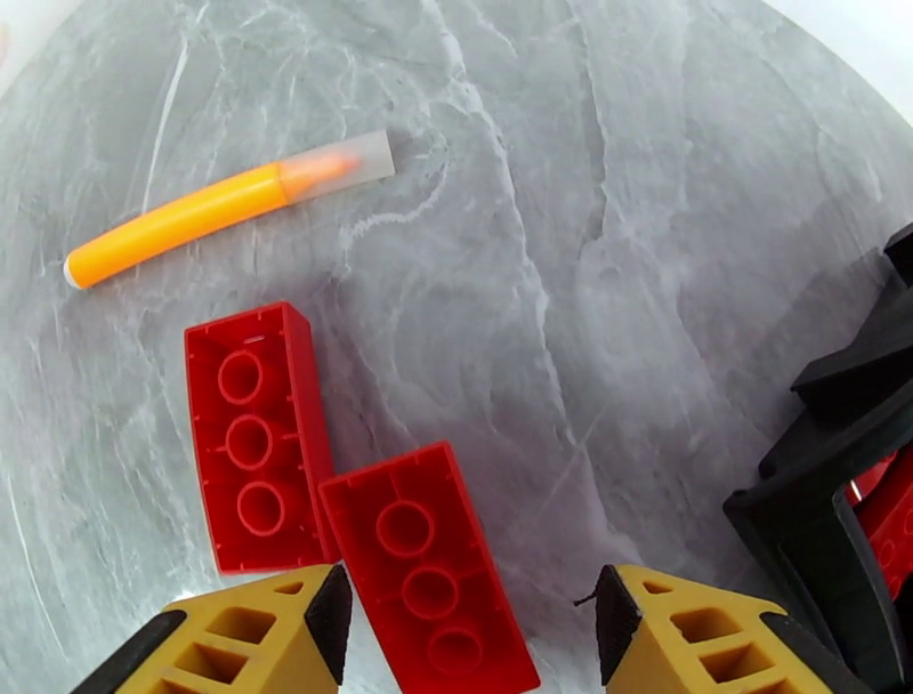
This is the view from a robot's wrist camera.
**Question:** so is the red lego at x=404, y=522 left of the tool tip or what
Answer in JSON.
**Answer:** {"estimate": true}

**Question:** so is the orange marker left of the tool tip or what
Answer in JSON.
**Answer:** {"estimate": true}

**Question:** Looking at the wrist camera feed, what's the up/down separation between the red lego at x=404, y=522 and the gripper's pointing line? Use mm. No need to be exact. Answer in JSON. Count up as positive.
**Answer:** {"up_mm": 3}

